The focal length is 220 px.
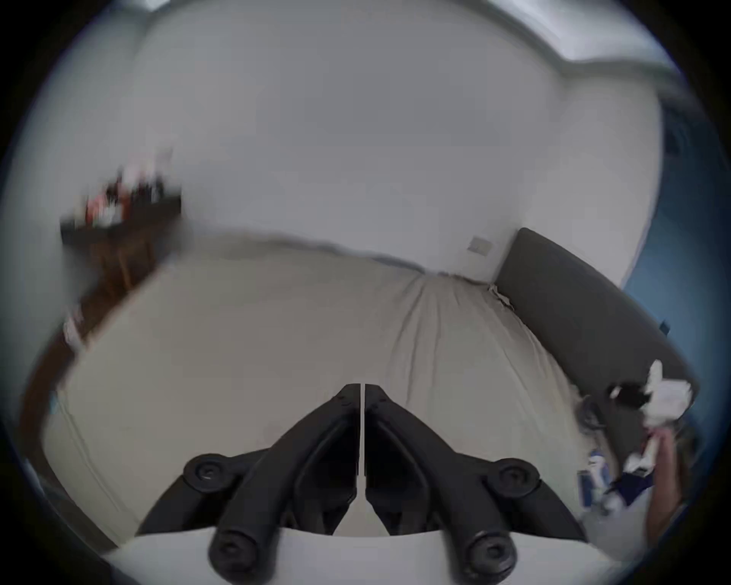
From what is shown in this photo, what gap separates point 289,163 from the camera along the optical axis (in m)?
0.996

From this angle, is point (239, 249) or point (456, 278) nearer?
point (239, 249)

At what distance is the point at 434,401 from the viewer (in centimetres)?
54.7

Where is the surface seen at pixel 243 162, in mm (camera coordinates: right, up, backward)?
(-694, 743, -960)

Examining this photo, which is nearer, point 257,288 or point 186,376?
point 186,376

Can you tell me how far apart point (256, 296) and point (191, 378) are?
43.6 centimetres

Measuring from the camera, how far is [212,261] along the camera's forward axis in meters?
0.984

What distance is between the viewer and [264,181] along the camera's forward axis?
1035 millimetres

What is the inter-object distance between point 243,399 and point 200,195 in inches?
50.57

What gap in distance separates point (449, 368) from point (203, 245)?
1.591 m

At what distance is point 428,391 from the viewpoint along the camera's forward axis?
57.6 centimetres

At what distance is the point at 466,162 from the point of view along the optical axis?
1025mm

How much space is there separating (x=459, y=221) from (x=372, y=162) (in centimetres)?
63.0

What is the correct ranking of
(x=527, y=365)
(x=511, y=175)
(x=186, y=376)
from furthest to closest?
(x=511, y=175) → (x=527, y=365) → (x=186, y=376)

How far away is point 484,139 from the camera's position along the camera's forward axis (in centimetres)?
94.0

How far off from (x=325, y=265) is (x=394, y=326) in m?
0.565

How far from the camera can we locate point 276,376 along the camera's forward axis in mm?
531

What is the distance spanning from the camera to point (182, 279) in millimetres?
786

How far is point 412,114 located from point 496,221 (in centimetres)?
84.9

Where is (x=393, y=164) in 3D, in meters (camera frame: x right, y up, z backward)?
(0.147, 0.700, -1.037)

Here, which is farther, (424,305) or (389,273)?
(389,273)

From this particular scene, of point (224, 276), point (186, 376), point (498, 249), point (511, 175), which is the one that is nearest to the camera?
point (186, 376)

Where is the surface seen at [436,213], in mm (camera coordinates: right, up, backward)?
(420, 473, -1191)
